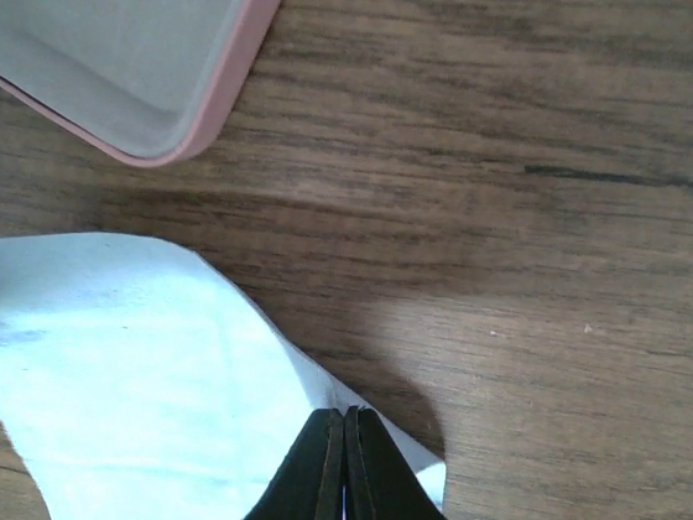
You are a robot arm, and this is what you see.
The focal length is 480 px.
what depth is the spot at (529, 126) at
In cm, please. Answer in JSON. Answer: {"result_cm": 10.4}
depth from camera for the spot at (595, 339)
In cm, please. Answer in JSON. Answer: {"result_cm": 11.7}
The spot at (72, 248) is how far from the camera in cm? Answer in JSON. Answer: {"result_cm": 12.4}
How far is the spot at (689, 405) from where the picture was taken in cm? Answer in JSON. Answer: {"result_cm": 11.8}
The spot at (495, 61) is less than 5cm from camera, true? Answer in JSON. Answer: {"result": false}
